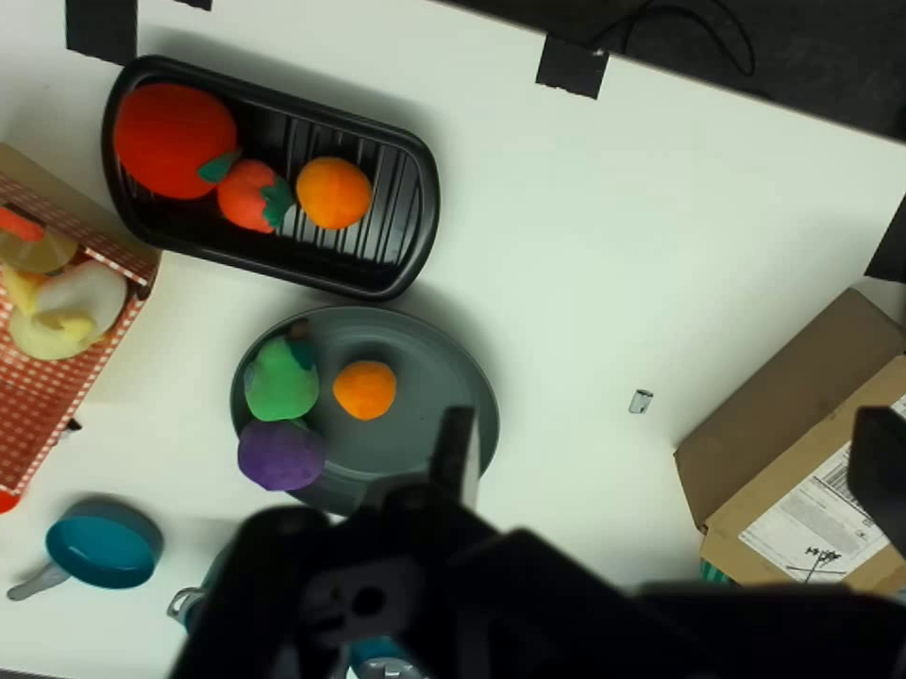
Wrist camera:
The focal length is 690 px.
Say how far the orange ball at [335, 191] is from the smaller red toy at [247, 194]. That's roughly 6.6 cm.
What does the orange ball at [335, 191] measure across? About 5.8 cm across.
